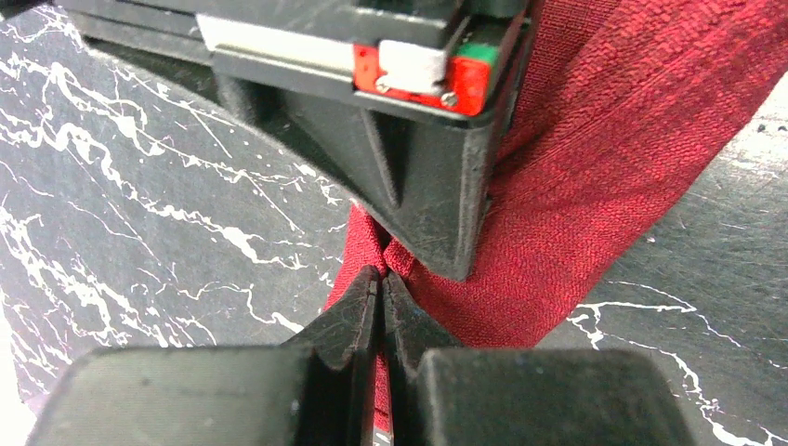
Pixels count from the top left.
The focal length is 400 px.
tool tip to the deep red fabric napkin near <655, 72> (cm): 10.2
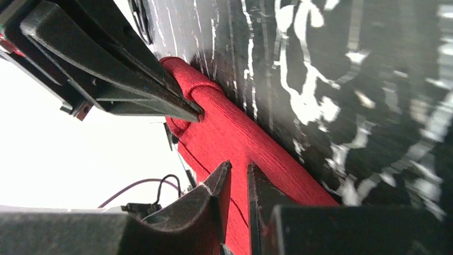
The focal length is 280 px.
tool tip to the cloth near <220, 139> (cm): 3.6
